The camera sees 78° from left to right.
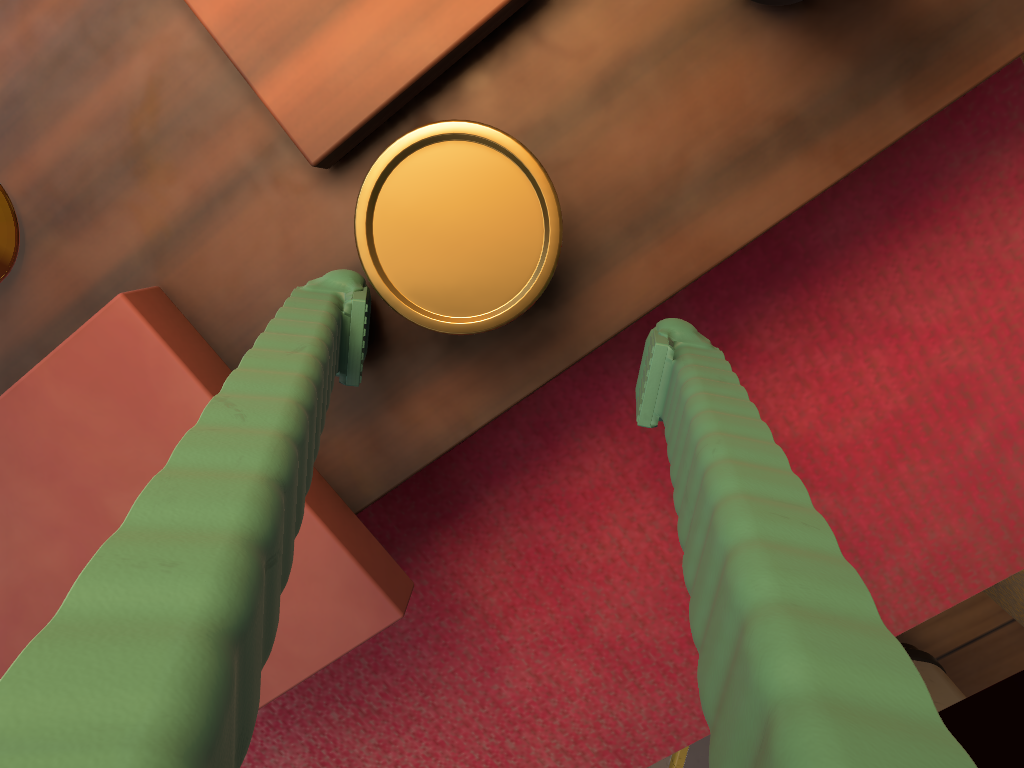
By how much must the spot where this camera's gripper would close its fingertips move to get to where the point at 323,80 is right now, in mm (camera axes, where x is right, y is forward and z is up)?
(-74, -42, 106)

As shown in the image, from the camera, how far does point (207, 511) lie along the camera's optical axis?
0.10m

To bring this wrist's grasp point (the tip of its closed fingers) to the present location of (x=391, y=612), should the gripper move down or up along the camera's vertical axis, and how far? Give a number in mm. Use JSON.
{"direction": "down", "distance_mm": 132}

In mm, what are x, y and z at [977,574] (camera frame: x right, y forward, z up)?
(344, 470, -141)

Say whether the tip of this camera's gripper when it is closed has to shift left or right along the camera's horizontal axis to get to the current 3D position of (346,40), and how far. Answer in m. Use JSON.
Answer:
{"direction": "left", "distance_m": 0.064}

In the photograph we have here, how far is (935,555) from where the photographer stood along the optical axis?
1.534 ft

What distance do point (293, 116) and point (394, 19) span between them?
0.06 metres

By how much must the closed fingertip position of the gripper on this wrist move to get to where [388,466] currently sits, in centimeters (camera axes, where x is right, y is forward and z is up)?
(-6.1, 2.4, -6.1)

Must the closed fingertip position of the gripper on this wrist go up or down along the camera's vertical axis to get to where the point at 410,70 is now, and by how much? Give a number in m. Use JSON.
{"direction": "up", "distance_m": 0.109}

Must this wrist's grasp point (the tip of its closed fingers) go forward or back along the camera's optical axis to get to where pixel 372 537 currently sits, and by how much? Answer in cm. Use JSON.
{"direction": "forward", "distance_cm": 3.2}

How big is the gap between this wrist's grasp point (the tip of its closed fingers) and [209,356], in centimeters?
14.3

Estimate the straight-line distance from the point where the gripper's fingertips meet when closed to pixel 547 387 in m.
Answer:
0.15

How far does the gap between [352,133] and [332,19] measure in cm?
4.3

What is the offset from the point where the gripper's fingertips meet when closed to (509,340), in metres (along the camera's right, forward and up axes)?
(0.002, 0.004, 0.003)

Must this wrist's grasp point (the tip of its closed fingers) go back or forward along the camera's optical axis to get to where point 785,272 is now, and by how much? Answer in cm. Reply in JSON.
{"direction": "forward", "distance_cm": 11.6}

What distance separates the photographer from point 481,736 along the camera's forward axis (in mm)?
530

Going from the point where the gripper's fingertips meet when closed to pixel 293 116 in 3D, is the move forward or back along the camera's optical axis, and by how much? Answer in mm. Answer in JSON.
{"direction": "back", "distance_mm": 38}

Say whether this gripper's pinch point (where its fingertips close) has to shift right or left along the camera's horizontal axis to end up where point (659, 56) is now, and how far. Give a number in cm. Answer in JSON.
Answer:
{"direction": "right", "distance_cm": 6.6}

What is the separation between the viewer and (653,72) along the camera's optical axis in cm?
27.2

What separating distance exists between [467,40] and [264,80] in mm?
85
